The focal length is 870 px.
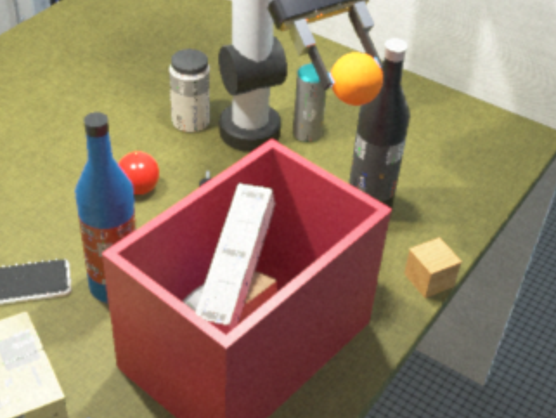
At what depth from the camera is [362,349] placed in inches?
47.41

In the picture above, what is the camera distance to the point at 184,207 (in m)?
1.075

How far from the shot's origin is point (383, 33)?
170.2 centimetres

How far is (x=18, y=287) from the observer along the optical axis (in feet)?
4.075

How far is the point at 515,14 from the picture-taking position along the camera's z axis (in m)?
1.521

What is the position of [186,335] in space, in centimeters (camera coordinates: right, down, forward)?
(-10.3, 14.2, 96.8)

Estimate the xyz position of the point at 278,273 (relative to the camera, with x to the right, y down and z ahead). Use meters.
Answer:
(0.000, 0.096, 1.297)

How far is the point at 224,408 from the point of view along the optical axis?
3.267 feet

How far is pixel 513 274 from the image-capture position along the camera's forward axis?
6.074 feet

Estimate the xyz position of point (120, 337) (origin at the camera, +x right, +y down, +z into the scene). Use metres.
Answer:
(-0.201, 0.164, 1.098)

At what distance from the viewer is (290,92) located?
164.1 centimetres

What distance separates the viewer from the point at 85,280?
127.0cm
